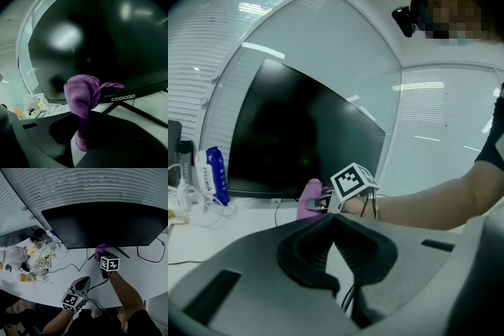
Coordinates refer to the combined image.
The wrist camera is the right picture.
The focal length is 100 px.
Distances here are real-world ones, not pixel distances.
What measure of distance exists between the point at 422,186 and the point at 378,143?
0.636 meters

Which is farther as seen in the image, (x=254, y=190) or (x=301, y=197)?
(x=301, y=197)

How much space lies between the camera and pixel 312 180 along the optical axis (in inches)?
12.07

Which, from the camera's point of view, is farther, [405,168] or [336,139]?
[405,168]

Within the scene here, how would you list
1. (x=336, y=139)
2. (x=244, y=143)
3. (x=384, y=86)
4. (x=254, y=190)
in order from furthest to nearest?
(x=384, y=86), (x=336, y=139), (x=254, y=190), (x=244, y=143)

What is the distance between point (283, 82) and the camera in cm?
18.7

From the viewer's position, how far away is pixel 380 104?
2.267 ft

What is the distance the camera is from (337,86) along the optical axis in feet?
1.440

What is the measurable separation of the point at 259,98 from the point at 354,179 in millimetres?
288

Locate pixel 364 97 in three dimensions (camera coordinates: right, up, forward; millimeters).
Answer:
(194, 474, 571)

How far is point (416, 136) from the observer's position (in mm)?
761

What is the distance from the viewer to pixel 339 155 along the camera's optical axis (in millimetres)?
351

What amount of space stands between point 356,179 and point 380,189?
91.3 centimetres

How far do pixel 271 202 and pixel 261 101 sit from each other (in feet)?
1.194

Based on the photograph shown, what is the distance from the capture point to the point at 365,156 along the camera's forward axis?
447 mm

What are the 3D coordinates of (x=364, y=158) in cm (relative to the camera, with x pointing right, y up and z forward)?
(13.1, 4.7, 44.2)

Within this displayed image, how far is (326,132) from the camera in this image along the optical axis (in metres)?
0.296
